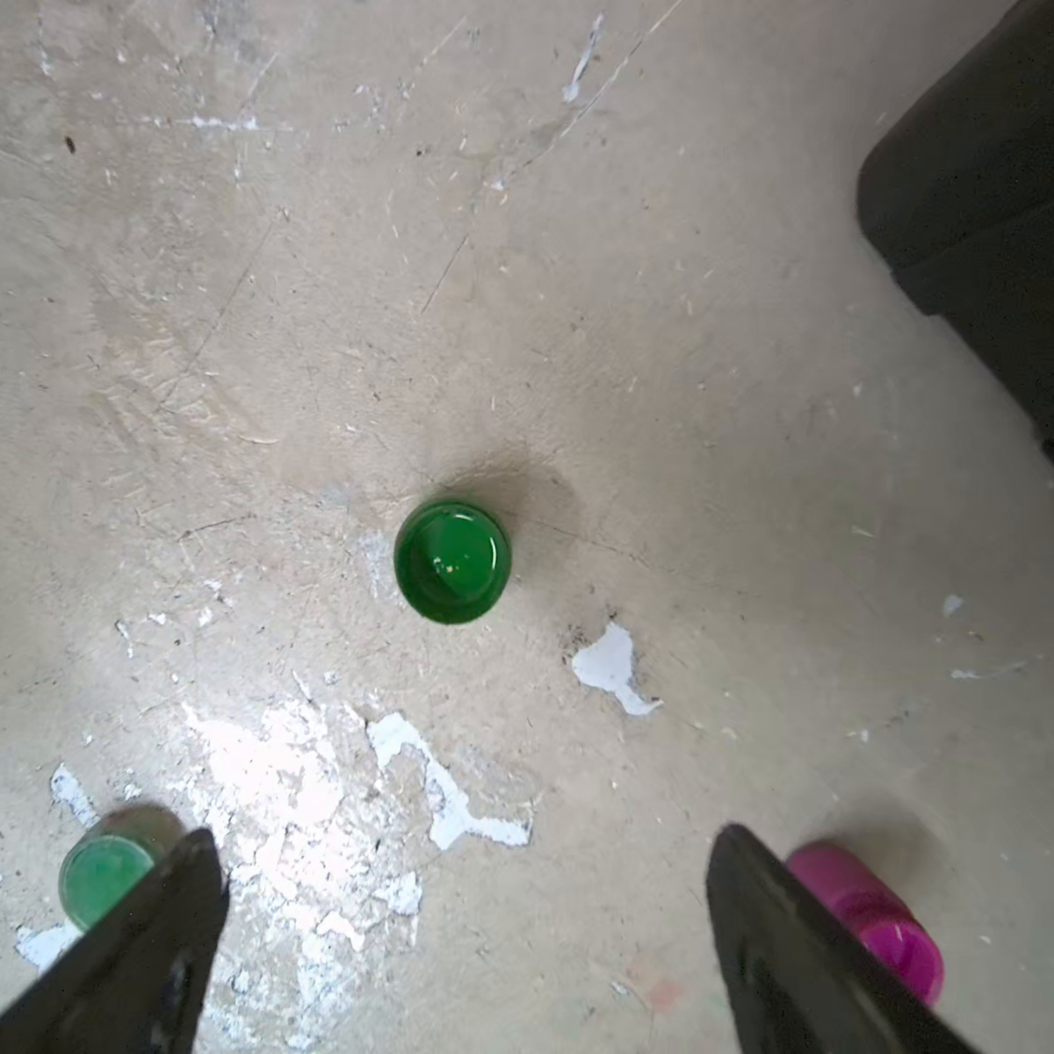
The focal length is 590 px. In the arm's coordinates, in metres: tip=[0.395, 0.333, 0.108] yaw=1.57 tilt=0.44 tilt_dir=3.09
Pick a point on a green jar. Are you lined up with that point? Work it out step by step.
Green jar: pixel (451, 562)
Spot straight below the gripper: (459, 686)
Error right in the image ≈ -0.003 m
Error up in the image ≈ 0.039 m
Image right, in the arm's axes = (cos(yaw), sin(yaw)) = (cos(1.57), sin(1.57)) = (0.001, 1.000)
Image up, in the arm's axes = (-sin(yaw), cos(yaw)) = (-1.000, 0.001)
Move = error right × image right + error up × image up = -0.003 × (0.001, 1.000) + 0.039 × (-1.000, 0.001) = (-0.039, -0.003) m
Target = tip + move = (0.395, 0.333) + (-0.039, -0.003) = (0.356, 0.330) m
Distance to move = √((-0.039)² + (-0.003)²) = 0.039 m
Lined up (within 0.02 m)? 0.039 ≥ 0.02, so no
